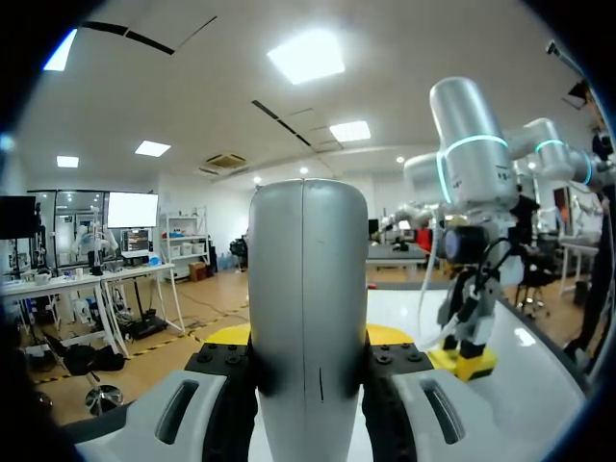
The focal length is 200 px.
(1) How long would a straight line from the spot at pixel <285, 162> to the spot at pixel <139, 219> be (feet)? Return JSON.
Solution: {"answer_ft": 10.9}
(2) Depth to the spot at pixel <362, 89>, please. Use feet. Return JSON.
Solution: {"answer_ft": 6.2}
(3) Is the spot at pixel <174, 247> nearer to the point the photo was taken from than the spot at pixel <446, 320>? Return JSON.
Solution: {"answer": false}
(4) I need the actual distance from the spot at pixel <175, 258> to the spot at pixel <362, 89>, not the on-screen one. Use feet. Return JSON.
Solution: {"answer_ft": 14.9}
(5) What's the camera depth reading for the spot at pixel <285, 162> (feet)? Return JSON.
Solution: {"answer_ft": 13.9}
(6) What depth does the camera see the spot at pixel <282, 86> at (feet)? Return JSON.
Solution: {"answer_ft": 6.0}
